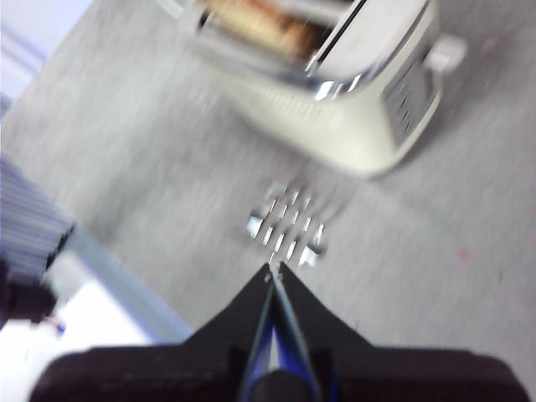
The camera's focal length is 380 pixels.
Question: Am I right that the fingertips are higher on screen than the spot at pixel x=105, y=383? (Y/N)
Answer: Y.

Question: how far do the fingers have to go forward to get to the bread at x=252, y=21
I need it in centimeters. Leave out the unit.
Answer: 26.0

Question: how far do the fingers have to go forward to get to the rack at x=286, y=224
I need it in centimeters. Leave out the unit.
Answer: 32.3

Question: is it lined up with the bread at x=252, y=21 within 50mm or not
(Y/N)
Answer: N.

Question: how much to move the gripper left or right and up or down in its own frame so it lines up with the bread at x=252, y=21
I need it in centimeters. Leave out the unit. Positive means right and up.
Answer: -2.0, 9.7

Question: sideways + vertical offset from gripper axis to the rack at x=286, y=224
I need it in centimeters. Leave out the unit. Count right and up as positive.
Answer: 1.5, -12.6

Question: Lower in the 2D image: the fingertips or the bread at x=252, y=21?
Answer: The fingertips.

